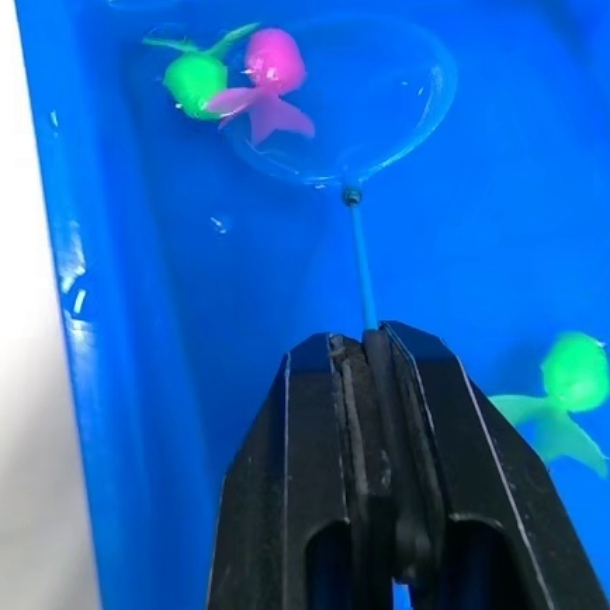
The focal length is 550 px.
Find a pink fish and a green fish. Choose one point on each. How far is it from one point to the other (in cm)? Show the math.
Pink fish: at (274, 62), depth ≈ 16.0 cm
Green fish: at (574, 367), depth ≈ 14.6 cm
Gap in the image plane ≈ 11.9 cm
Depth gap = 16.0 - 14.6 = 1.4 cm
Distance = √(gap in the image plane² + depth gap²) = √(11.9² + 1.4²) = 12.0 cm
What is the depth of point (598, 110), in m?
0.188
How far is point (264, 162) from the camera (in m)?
0.166
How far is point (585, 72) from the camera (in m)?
0.190
